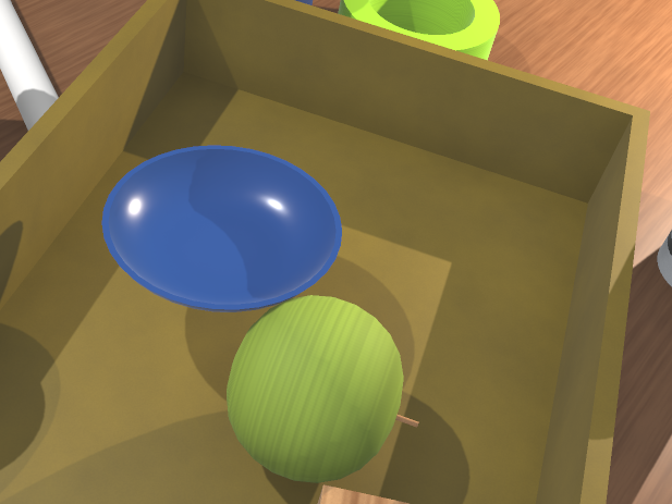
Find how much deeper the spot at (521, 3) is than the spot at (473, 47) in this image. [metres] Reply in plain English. About 0.141 metres.
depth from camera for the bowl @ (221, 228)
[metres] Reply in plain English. 0.450 metres from the camera.
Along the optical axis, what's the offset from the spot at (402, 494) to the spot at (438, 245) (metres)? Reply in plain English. 0.115 metres farther.
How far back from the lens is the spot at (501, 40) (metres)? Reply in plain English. The depth is 0.704 metres.
